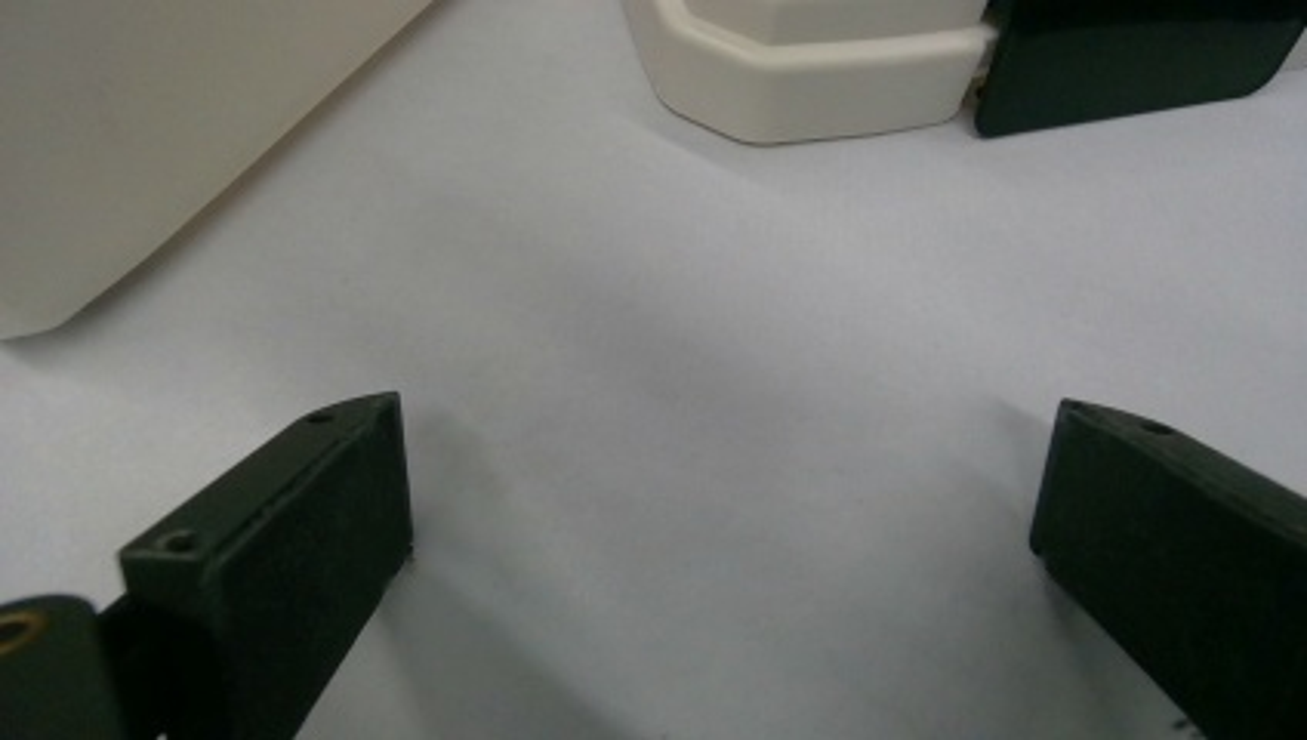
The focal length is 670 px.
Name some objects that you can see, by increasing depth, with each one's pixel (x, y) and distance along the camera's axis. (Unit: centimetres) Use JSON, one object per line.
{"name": "white plastic object", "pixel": [121, 121], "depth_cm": 10.1}
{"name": "white plastic object", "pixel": [759, 72], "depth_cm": 12.1}

